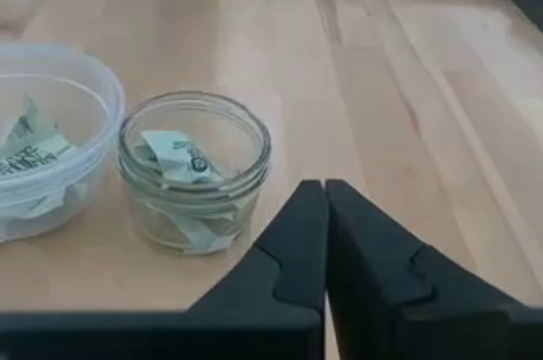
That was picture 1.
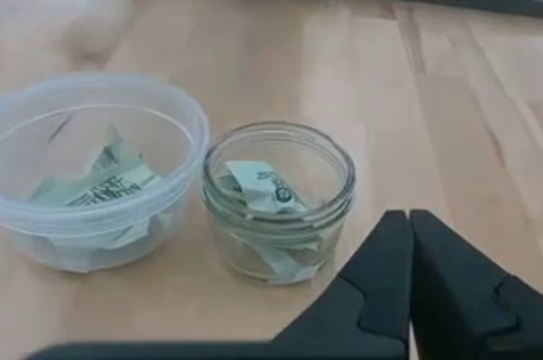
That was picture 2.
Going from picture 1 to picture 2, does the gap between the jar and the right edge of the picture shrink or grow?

shrink

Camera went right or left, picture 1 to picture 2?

left

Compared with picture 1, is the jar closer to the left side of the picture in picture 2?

no

